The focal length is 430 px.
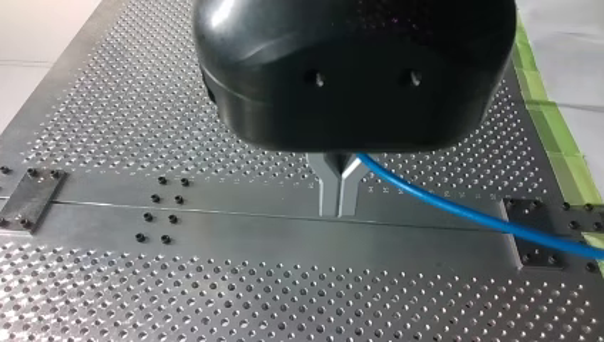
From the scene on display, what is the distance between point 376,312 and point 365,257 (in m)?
0.068

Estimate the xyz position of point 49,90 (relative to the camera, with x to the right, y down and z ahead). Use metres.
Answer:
(-0.411, -0.150, 0.692)

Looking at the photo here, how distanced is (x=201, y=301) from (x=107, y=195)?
202mm

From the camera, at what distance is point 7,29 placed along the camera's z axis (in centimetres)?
81.4

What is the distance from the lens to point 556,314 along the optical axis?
470mm

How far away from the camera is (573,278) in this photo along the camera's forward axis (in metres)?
0.498

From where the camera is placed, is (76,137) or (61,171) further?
(76,137)

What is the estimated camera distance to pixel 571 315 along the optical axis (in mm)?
469

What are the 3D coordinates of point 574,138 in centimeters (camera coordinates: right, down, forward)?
(40.1, -6.8, 65.0)

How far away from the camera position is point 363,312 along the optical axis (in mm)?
463

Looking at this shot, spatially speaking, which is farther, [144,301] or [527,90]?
[527,90]

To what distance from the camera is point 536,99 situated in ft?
2.323

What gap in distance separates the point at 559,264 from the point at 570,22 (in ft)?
2.039

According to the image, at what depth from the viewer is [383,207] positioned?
557 mm

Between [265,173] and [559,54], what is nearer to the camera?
[265,173]

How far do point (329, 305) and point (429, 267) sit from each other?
0.417 ft

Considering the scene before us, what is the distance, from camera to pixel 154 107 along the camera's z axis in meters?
0.673

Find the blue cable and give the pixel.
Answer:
(457, 210)
